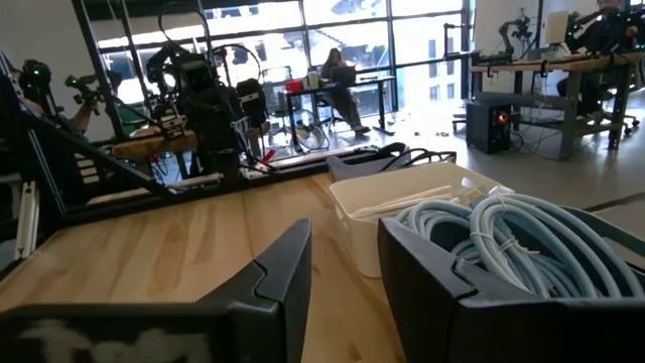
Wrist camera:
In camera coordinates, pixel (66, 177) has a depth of 0.689 m.
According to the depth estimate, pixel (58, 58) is 3.197 m from the camera.
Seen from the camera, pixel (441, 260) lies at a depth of 0.076 m.
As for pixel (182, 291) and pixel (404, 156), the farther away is pixel (404, 156).
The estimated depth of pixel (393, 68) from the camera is 4.446 m.
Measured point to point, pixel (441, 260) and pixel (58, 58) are 4.249 m apart.
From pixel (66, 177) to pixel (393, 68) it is 4.331 m.
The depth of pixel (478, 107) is 3.395 m.
